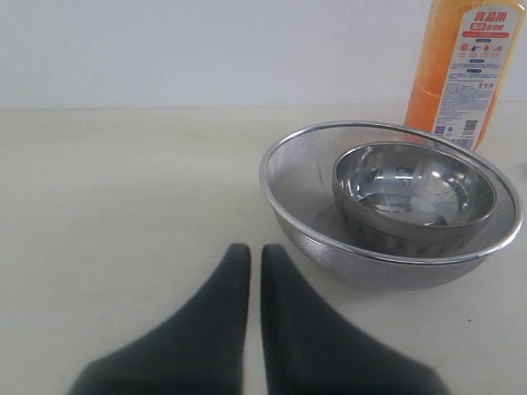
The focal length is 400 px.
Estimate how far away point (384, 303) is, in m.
0.344
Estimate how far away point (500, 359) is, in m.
0.302
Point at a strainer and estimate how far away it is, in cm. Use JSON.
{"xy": [297, 164], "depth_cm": 43.2}
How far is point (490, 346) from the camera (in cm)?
31.1
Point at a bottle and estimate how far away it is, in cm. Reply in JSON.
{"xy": [471, 36], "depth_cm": 40.1}
